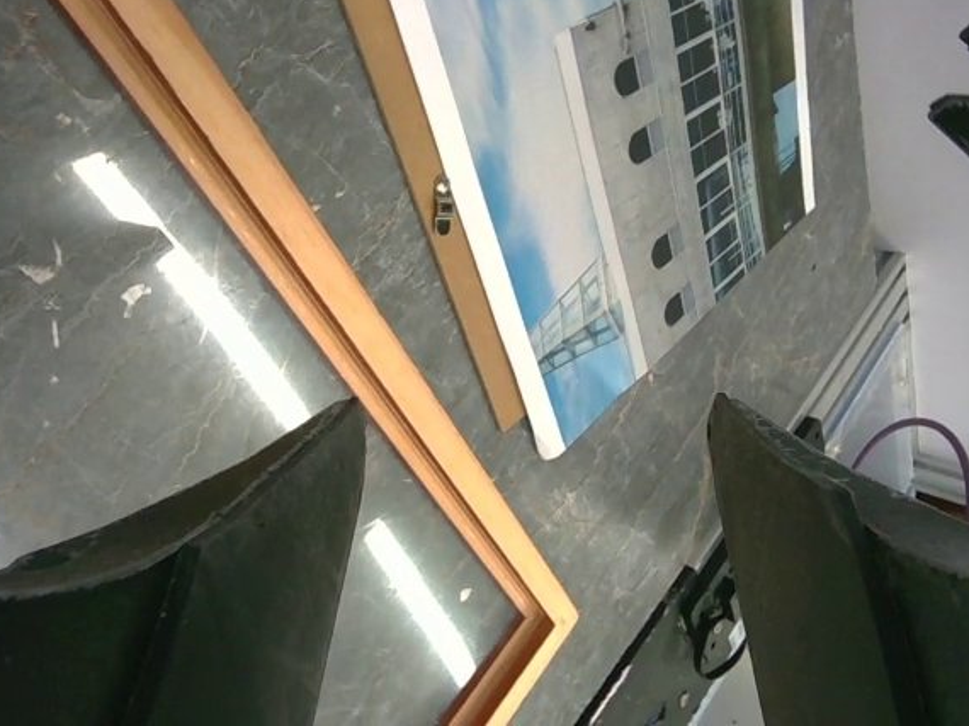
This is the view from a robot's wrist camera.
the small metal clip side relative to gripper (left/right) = left
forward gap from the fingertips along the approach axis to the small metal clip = 14.4 cm
